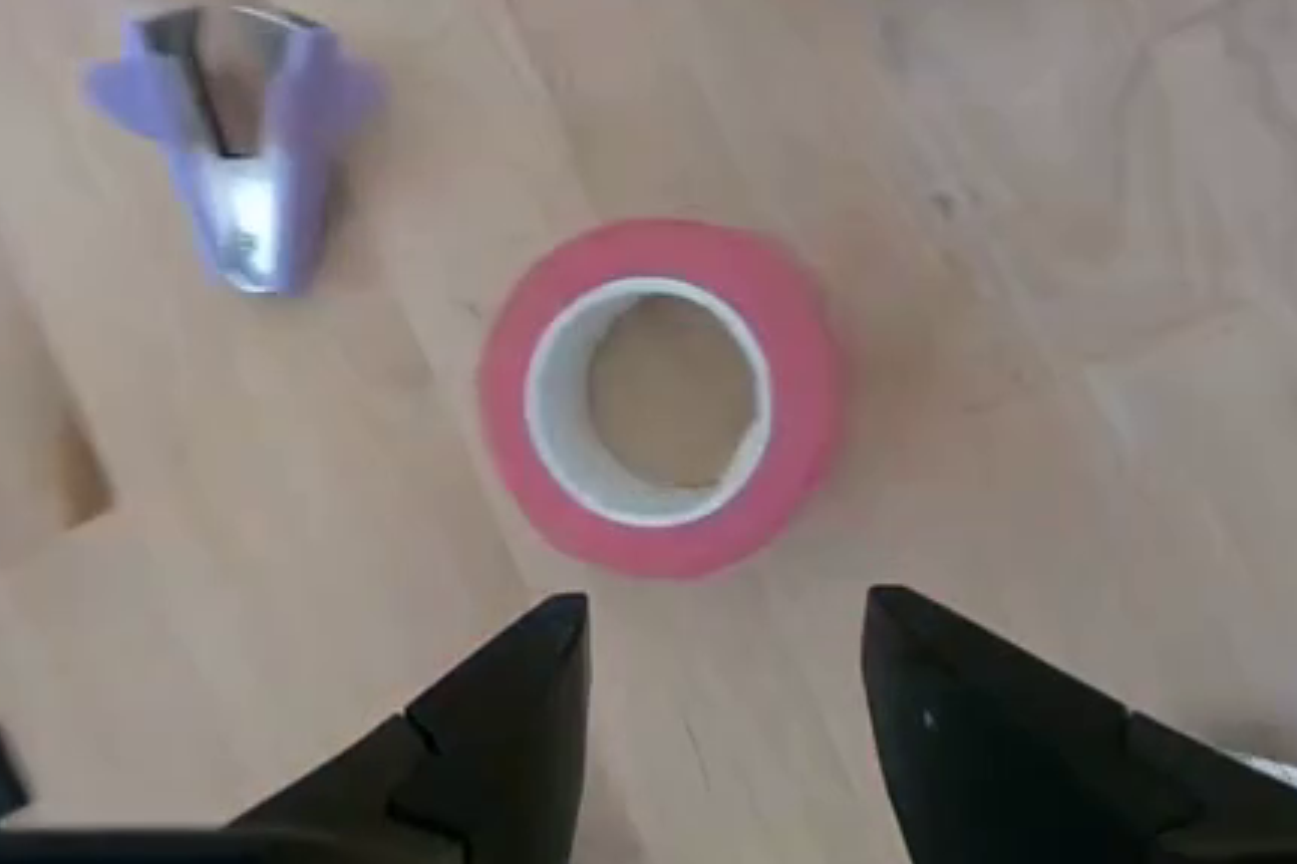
is the pink tape roll near column 615, row 519 thinner than 0.1 meters across
Format: JSON
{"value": true}

What is the depth value of the purple staple remover near column 248, row 194? (Unit: meters) Format: JSON
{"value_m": 0.194}

